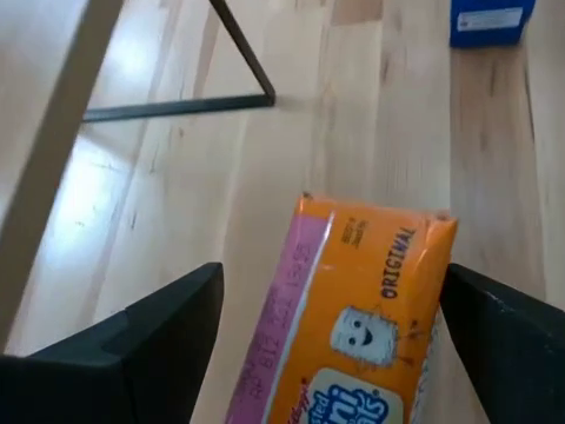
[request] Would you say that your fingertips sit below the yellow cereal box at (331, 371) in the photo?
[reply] No
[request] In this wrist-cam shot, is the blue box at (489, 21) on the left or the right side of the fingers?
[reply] Right
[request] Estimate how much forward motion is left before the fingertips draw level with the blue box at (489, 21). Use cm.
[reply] 14.7 centimeters
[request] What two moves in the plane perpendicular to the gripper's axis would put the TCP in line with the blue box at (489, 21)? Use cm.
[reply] Right: 9.8 centimeters, up: 8.6 centimeters
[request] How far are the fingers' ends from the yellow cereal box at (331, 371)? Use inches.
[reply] 1.2 inches
